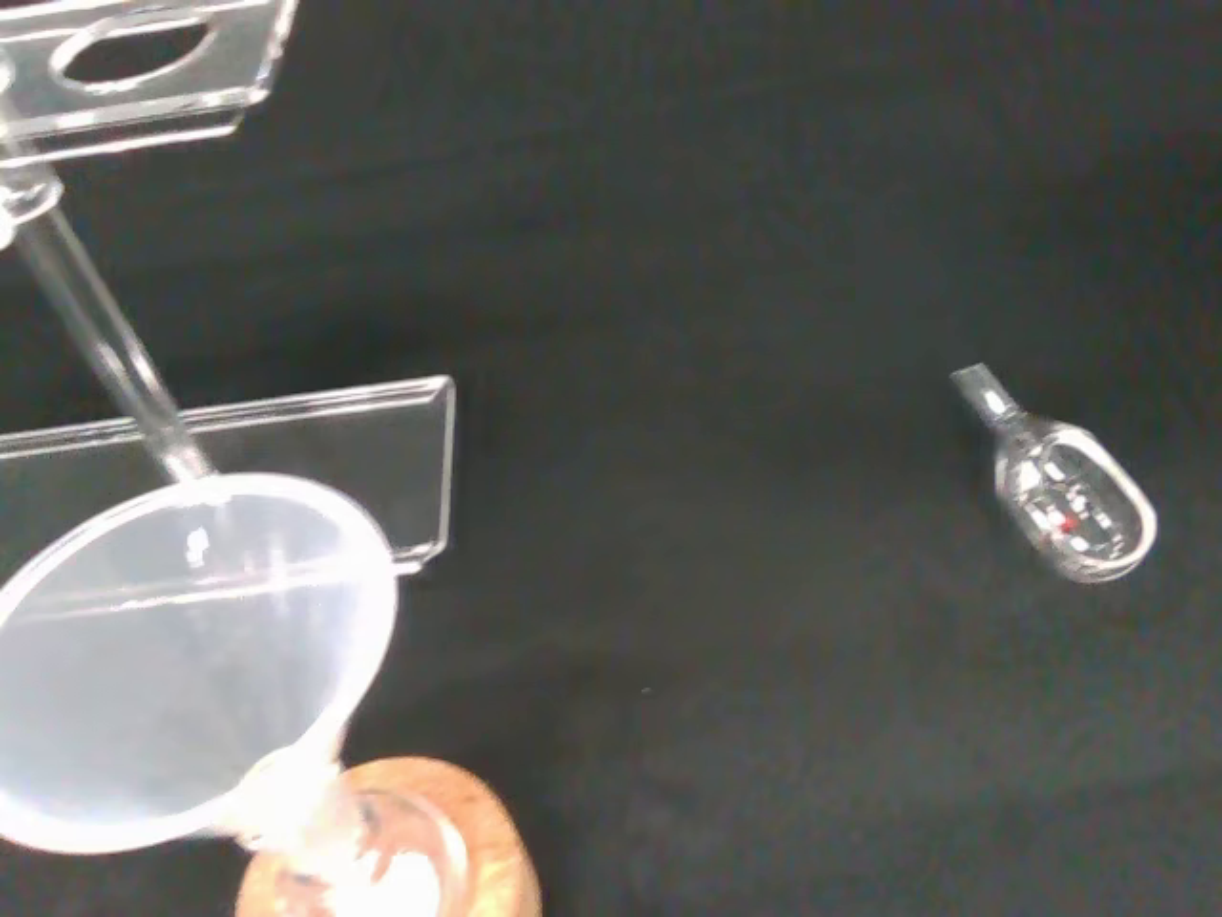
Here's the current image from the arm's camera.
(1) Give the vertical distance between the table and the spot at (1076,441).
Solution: ~2.5 cm
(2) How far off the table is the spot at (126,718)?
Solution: ~13.1 cm
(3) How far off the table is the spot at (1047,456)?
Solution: ~1.7 cm
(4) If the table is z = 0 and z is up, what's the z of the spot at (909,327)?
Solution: ~0.0 cm
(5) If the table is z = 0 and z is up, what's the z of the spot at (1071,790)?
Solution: ~0.0 cm
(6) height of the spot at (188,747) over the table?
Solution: ~11.9 cm
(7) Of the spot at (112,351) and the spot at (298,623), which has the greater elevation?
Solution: The spot at (298,623)
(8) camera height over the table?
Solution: ~33.4 cm
